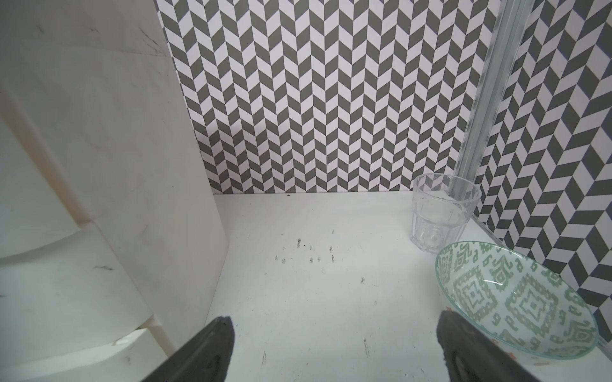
Q: Where along the depth axis is point column 135, row 344, counting from the camera, in centimetres?
A: approx. 13.8 centimeters
Q: So how far away from us is point column 277, row 342 in this picture, in centimetres?
A: approx. 21.3 centimeters
Q: At what distance from the camera does point column 380, row 369 appear, in centimetres?
A: approx. 19.3 centimeters
